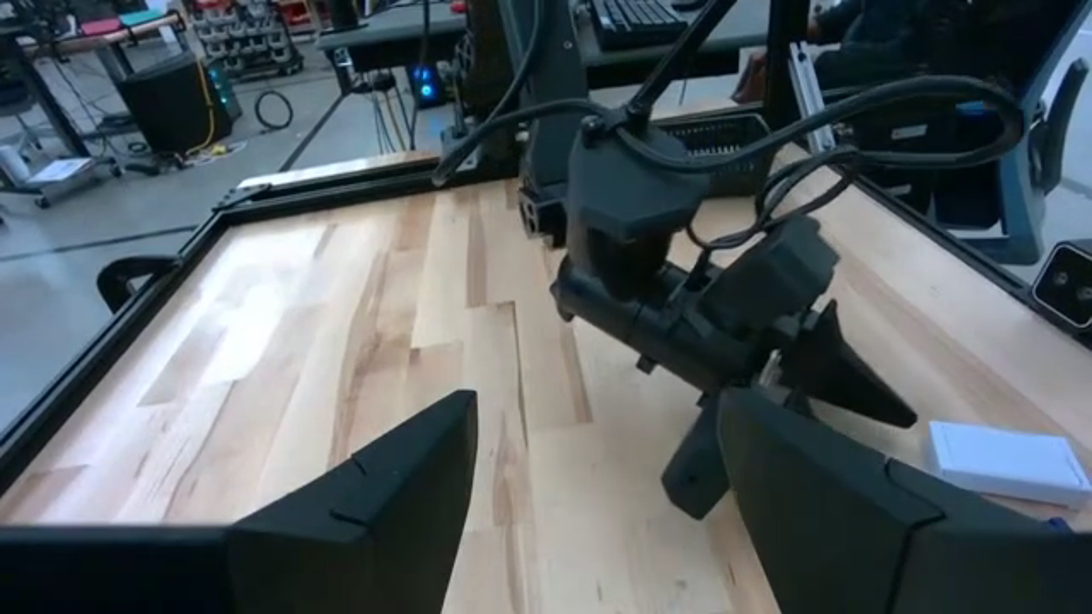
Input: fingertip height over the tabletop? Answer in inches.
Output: 7.5 inches
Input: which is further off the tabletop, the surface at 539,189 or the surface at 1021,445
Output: the surface at 539,189
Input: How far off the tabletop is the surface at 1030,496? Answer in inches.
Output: 0.6 inches
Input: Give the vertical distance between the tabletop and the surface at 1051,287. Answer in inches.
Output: 0.9 inches
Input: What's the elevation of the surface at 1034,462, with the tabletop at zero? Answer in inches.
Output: 1.0 inches
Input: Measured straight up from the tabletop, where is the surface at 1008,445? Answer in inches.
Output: 1.0 inches
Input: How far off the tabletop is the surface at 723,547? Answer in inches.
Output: 0.0 inches
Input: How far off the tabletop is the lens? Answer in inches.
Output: 10.7 inches
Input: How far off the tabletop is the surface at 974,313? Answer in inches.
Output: 0.0 inches
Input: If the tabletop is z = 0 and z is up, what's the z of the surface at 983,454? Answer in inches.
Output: 1.0 inches
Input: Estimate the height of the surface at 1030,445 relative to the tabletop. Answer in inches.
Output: 1.0 inches
